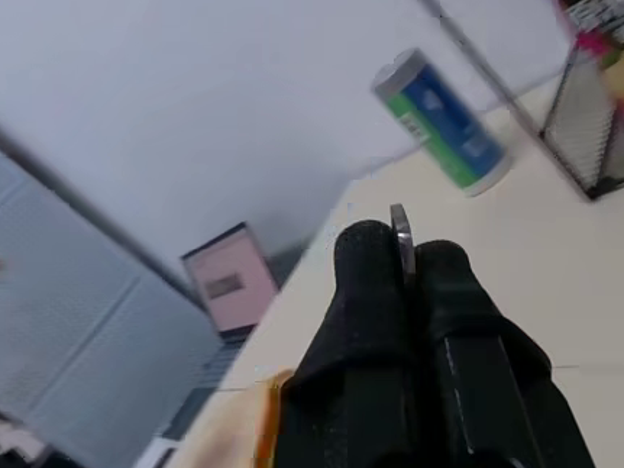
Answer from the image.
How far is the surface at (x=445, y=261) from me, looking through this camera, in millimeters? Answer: 89 mm from the camera.
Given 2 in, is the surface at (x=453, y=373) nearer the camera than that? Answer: nope
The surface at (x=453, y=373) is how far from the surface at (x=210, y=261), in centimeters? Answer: They're about 118.4 cm apart.
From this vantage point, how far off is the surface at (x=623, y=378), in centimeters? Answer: About 28.4 cm from the camera.
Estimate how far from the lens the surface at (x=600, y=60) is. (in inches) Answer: Depth: 14.5 in.
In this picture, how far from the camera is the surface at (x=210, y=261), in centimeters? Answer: The camera is 122.5 cm from the surface at (x=210, y=261).
